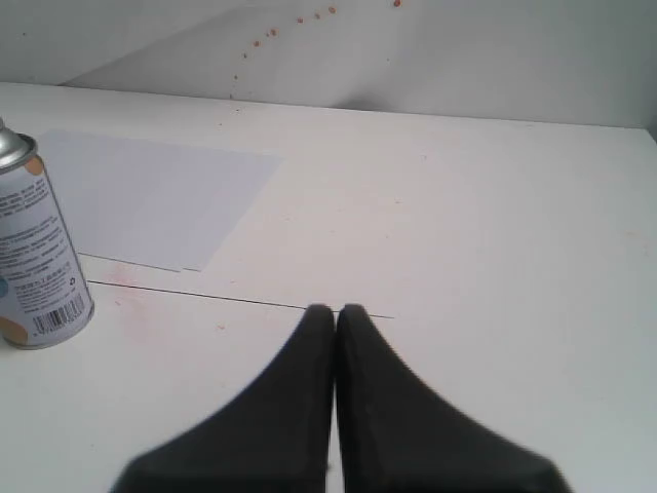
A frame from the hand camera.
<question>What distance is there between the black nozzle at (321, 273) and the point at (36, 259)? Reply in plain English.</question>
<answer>No black nozzle in view, so I can't say.</answer>
<question>Give the pixel coordinates of the paper.</question>
<answer>(155, 196)</answer>
<question>The point at (58, 392): more than 10 in from the lens or not?</question>
<answer>yes</answer>
